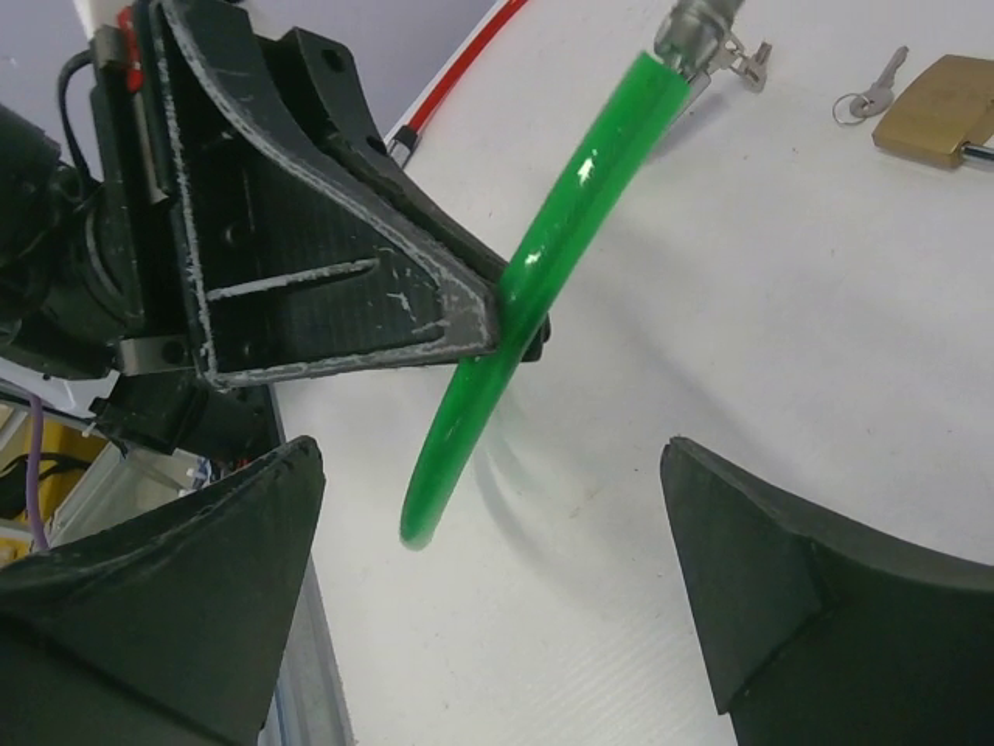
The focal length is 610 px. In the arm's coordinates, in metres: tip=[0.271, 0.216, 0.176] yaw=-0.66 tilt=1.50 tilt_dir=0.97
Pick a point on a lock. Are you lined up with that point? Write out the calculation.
Lock: pixel (940, 123)
Where the gripper would land, going straight down: (493, 448)
Offset right in the image ≈ 0.140 m
Offset up in the image ≈ 0.172 m
Image right, in the arm's axes = (cos(yaw), sin(yaw)) = (cos(-0.66), sin(-0.66)) = (0.790, -0.613)
Image up, in the arm's axes = (-sin(yaw), cos(yaw)) = (0.613, 0.790)
Move = offset right × image right + offset up × image up = 0.140 × (0.790, -0.613) + 0.172 × (0.613, 0.790) = (0.216, 0.050) m
New position = tip + move = (0.271, 0.216) + (0.216, 0.050) = (0.487, 0.266) m
Length of the move = √(0.216² + 0.050²) = 0.222 m
Lined up (within 0.02 m)? 0.222 ≥ 0.02, so no
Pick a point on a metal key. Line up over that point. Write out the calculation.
Metal key: pixel (875, 101)
Where the gripper would land, going straight down: (493, 448)
Offset right in the image ≈ 0.127 m
Offset up in the image ≈ 0.220 m
Image right, in the arm's axes = (cos(yaw), sin(yaw)) = (cos(-0.66), sin(-0.66)) = (0.790, -0.613)
Image up, in the arm's axes = (-sin(yaw), cos(yaw)) = (0.613, 0.790)
Move = offset right × image right + offset up × image up = 0.127 × (0.790, -0.613) + 0.220 × (0.613, 0.790) = (0.235, 0.096) m
New position = tip + move = (0.271, 0.216) + (0.235, 0.096) = (0.506, 0.312) m
Length of the move = √(0.235² + 0.096²) = 0.254 m
Lined up to begin with (within 0.02 m)? 0.254 ≥ 0.02, so no
